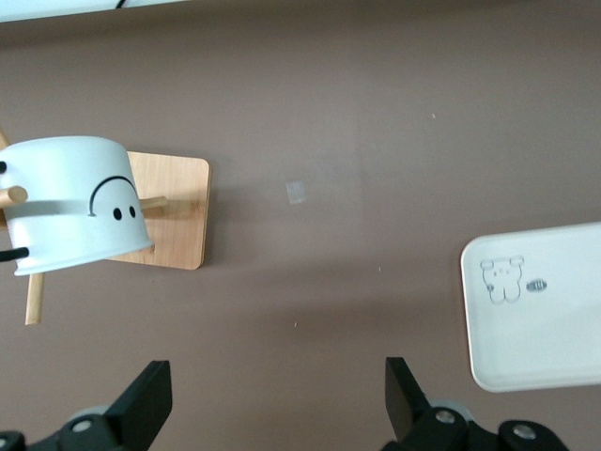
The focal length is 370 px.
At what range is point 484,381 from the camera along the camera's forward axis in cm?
51.2

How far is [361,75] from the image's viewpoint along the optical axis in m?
0.506

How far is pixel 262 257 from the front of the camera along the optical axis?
1.734ft

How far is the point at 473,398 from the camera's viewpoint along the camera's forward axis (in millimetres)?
519

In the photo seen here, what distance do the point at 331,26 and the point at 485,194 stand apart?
0.318 meters

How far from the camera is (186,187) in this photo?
1.716ft

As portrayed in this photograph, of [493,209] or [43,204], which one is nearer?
[43,204]

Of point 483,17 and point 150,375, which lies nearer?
point 150,375

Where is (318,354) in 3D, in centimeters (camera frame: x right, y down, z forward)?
(2.2, 18.3, 53.0)

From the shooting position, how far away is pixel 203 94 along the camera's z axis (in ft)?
1.712

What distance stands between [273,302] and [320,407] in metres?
0.171

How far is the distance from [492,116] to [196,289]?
0.486 meters

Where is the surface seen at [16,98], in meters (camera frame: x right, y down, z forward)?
(-0.432, -0.197, 0.543)

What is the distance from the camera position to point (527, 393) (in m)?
0.513

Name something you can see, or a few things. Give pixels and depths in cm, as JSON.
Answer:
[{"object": "cup", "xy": [73, 202], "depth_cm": 24.6}]

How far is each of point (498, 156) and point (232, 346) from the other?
46.5 centimetres

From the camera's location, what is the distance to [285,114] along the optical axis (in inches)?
20.30

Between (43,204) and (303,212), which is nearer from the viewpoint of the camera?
(43,204)
